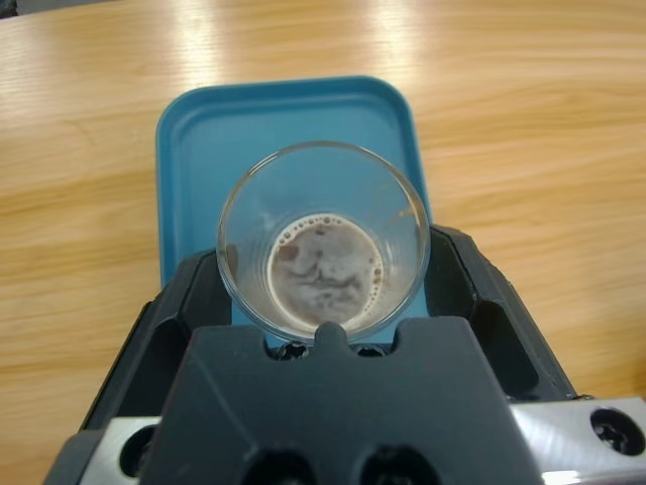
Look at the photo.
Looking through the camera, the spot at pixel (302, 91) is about 207 mm away.
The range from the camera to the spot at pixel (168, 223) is 188 mm.
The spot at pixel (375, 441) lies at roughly 43 mm from the camera.
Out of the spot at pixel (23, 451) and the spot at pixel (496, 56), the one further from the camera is the spot at pixel (496, 56).
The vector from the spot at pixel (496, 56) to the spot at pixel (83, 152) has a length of 304 mm.
